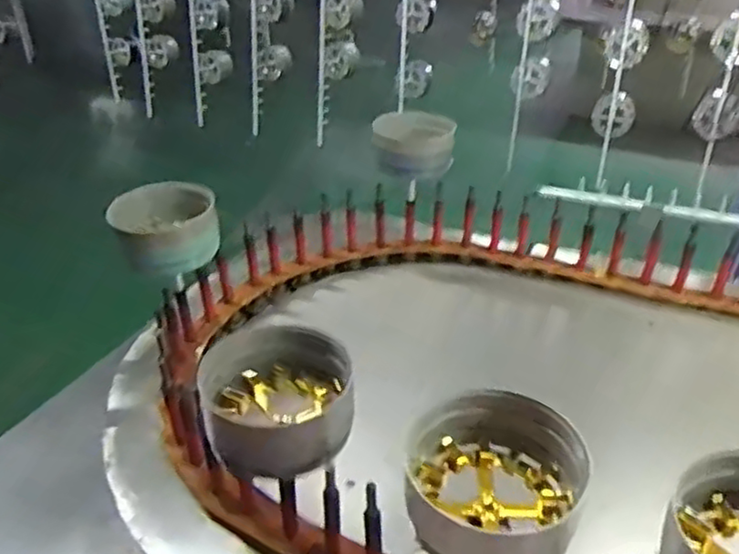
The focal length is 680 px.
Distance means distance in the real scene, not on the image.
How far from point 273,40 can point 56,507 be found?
87.91 inches

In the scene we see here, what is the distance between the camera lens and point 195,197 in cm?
92.1

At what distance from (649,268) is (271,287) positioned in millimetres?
631

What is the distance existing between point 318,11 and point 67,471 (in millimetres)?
2114

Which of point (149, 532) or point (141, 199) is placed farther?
point (141, 199)

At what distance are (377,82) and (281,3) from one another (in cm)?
49.9

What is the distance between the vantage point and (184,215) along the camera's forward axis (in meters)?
0.92

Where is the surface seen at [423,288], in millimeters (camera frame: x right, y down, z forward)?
(98, 21, 1220)

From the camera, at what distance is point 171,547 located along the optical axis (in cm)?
73.1

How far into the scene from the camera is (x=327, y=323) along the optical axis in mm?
1187

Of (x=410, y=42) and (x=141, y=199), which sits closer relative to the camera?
(x=141, y=199)

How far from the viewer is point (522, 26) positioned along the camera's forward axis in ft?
7.49

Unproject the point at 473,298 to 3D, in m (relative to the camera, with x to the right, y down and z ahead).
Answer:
(0.186, 0.038, 1.205)

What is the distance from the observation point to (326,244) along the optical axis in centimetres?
123.1

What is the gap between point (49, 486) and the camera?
39.48 inches

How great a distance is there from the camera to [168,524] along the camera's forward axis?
0.76 m

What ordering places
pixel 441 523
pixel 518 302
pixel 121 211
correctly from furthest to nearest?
pixel 518 302
pixel 121 211
pixel 441 523

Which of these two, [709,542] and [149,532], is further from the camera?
[149,532]

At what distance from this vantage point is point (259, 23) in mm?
2702

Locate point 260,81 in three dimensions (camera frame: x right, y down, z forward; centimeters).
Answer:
(-45.2, -81.2, 280.0)

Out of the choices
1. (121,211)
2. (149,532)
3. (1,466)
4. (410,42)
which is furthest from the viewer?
(410,42)

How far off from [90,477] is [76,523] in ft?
0.22

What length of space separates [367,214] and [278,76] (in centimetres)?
178.8
